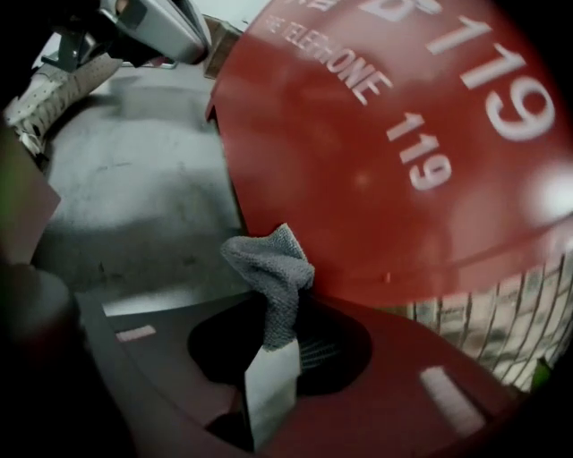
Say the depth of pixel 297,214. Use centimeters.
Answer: About 9.5 centimeters
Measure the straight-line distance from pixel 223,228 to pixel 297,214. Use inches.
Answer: About 4.6 inches
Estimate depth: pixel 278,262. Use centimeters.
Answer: About 9.8 centimeters
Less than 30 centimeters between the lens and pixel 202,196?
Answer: Yes
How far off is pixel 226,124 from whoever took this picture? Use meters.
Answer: About 0.143 meters
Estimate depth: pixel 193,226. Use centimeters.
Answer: About 15.0 centimeters
